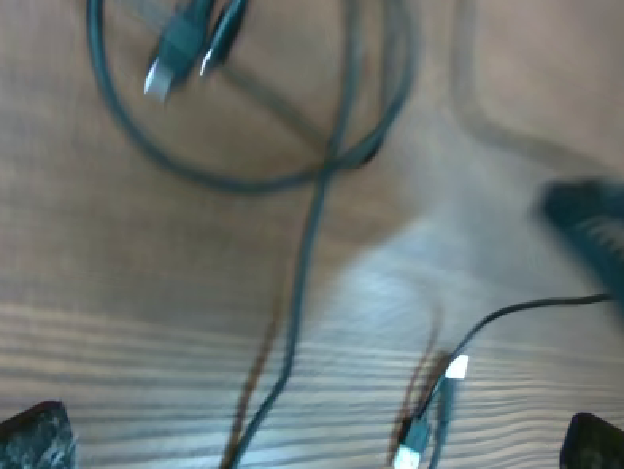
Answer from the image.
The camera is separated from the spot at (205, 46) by 18.3 cm.
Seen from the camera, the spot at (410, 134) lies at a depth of 25.1 cm.
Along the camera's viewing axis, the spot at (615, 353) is 44.4 cm out.
